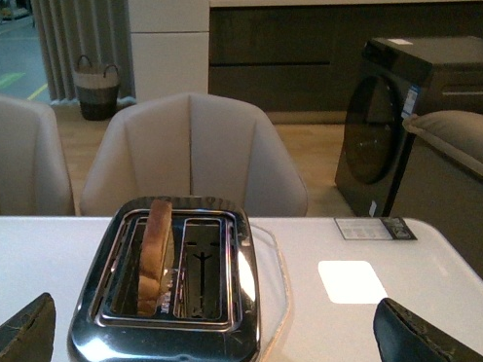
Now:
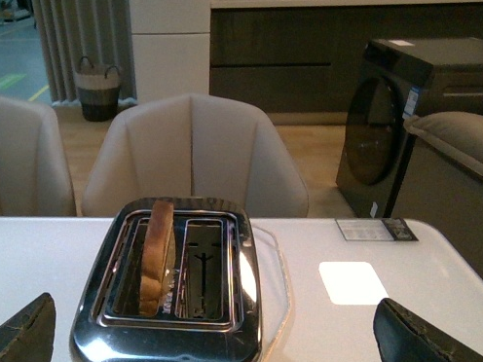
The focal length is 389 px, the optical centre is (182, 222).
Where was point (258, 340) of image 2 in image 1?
[257, 339]
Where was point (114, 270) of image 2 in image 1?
[112, 269]
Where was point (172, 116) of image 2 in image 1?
[171, 115]
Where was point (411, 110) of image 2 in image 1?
[410, 109]
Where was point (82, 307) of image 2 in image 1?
[80, 307]
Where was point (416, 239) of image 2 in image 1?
[415, 238]
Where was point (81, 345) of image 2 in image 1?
[79, 345]
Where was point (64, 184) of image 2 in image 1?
[63, 183]
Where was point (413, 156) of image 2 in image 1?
[412, 155]
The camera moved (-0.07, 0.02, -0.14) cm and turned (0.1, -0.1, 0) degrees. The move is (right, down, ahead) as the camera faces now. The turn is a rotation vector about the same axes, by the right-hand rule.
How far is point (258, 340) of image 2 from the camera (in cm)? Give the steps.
In image 1: (257, 339)
Lens distortion: small
Corrected for the turn = (257, 339) rotated by (-0.1, 0.1, 0) degrees = (258, 340)
Parallax in x = 258 − 258 = 0 px, too small to triangulate
Depth by eye ≈ 29.1 cm
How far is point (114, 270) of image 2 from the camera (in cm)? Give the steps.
In image 1: (112, 269)
Lens distortion: small
Corrected for the turn = (112, 269) rotated by (-0.1, 0.1, 0) degrees = (113, 270)
Parallax in x = 113 − 114 = -1 px, too small to triangulate
Depth by eye ≈ 36.3 cm
